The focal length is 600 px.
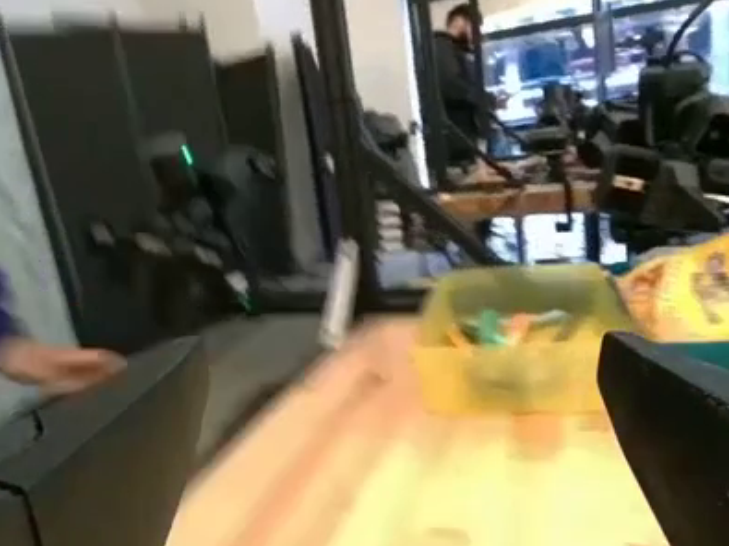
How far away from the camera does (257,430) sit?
55.9 centimetres

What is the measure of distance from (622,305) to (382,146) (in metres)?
1.665

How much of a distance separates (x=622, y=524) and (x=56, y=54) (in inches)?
123.49

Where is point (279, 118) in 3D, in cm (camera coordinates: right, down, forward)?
(-60.6, -110.3, 428.4)

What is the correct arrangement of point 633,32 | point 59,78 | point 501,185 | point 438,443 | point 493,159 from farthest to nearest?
point 633,32
point 59,78
point 493,159
point 501,185
point 438,443

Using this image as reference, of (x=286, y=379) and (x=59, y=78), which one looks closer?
(x=286, y=379)

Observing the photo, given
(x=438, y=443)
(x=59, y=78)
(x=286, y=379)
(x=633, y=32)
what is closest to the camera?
(x=438, y=443)

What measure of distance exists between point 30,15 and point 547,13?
135.30 inches

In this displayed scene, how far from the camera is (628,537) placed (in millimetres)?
360

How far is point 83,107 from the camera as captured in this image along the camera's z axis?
2.905 meters

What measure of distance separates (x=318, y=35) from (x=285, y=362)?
0.409 m

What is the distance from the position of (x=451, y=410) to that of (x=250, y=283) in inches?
20.12

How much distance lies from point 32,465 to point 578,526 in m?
0.381

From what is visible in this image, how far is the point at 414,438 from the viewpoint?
0.506 metres

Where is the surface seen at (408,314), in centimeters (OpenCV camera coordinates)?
(6.1, 5.7, 82.8)

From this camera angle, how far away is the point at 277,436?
541 millimetres

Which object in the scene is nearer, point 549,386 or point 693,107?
point 549,386

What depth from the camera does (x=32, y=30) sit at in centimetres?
270.5

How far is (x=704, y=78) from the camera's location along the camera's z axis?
557 mm

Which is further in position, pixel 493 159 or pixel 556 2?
pixel 556 2

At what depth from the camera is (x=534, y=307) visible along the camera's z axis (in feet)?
2.407

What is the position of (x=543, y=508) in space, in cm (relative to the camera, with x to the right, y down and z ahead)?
(11.8, 15.5, 39.7)

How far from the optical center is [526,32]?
14.343ft
